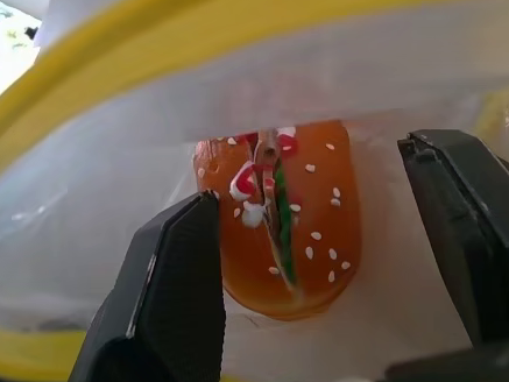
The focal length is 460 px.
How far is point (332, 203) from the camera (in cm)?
10.4
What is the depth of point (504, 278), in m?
0.06
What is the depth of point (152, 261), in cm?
7.3
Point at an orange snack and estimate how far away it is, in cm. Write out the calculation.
Location: (284, 181)
Opposite edges: (267, 131), (297, 317)
Apparent span = √((297 - 267)² + (317 - 131)²) = 188 px
Actual span ≈ 4.3 cm
Depth = focal length · actual span / apparent span = 460 · 4.3 / 188 = 10.5 cm
